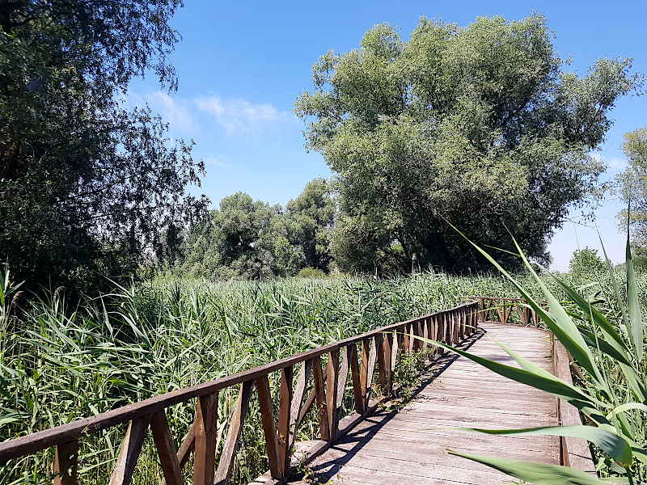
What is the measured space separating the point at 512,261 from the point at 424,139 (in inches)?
276

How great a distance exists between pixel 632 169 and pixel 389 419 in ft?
111

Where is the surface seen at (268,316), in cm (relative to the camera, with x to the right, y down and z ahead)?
(-73, 98, 593)

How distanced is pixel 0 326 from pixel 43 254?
542cm

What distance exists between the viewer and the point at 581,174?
61.5 feet

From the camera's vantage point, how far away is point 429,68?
2070cm

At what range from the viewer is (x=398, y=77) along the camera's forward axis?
68.2 ft

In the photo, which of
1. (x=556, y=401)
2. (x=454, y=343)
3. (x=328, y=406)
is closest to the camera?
(x=328, y=406)

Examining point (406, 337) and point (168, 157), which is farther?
point (168, 157)

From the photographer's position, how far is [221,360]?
4.29 m

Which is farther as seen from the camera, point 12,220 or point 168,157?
point 168,157

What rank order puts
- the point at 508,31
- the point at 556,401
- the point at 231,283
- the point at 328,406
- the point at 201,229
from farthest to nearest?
the point at 508,31 > the point at 201,229 > the point at 231,283 > the point at 556,401 > the point at 328,406

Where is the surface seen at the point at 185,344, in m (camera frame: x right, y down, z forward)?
(-1.38, 1.02, 4.50)

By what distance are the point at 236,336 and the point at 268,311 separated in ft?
3.79

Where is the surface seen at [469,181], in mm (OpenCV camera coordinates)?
(5694, -2382, 17547)

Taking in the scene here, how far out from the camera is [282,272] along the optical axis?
3956cm

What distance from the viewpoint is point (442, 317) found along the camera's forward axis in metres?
8.22

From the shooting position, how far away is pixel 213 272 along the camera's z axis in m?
36.3

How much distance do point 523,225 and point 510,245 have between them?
1803 millimetres

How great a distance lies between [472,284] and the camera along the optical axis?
52.9ft

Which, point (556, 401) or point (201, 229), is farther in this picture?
point (201, 229)

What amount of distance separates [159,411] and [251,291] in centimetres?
522

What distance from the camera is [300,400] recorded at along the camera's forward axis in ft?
11.3
